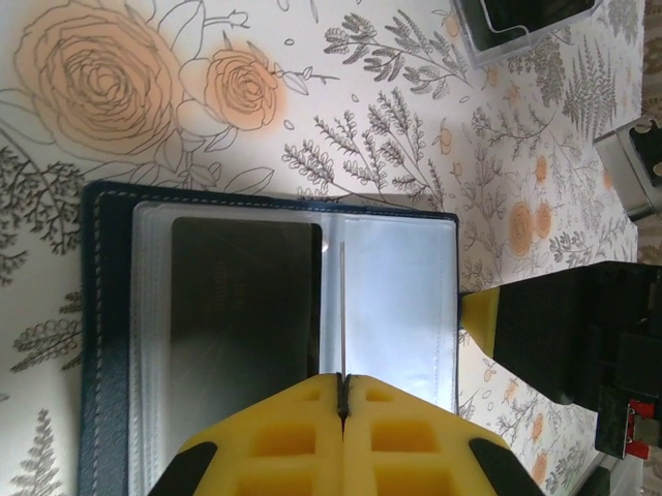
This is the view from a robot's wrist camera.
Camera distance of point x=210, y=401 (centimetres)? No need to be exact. 12
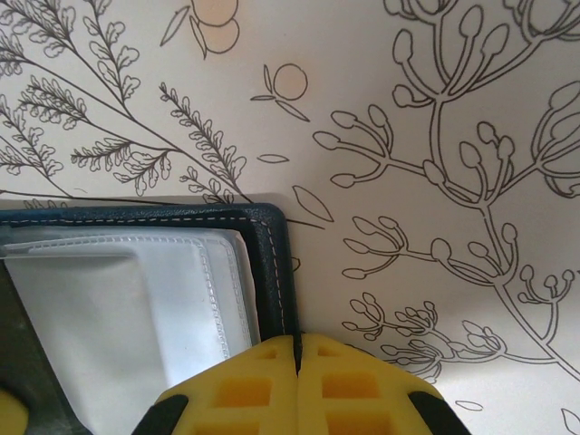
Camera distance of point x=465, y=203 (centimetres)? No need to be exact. 7
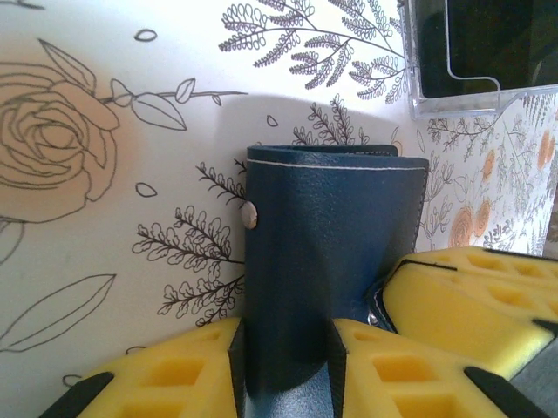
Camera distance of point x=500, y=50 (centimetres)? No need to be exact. 11
